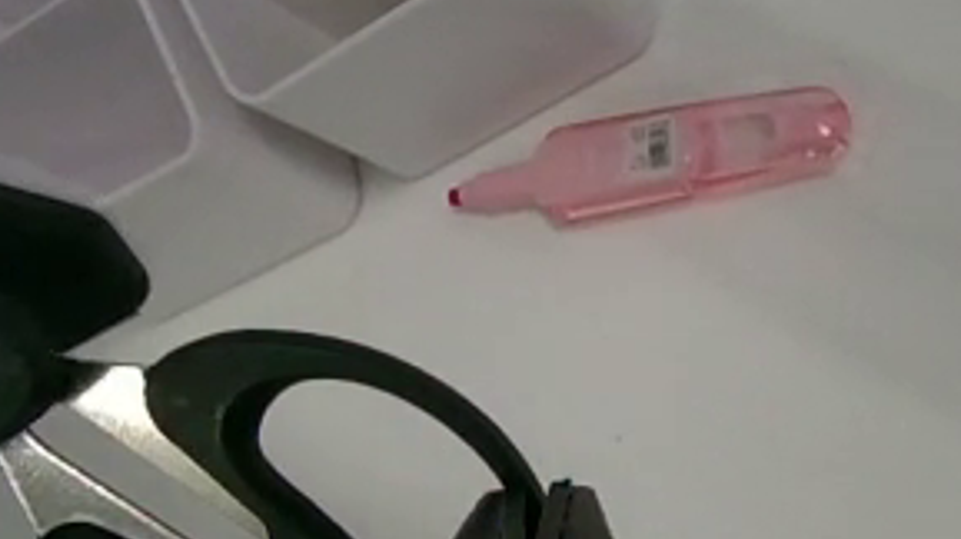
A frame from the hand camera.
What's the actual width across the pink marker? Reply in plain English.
It measures about 25 millimetres.

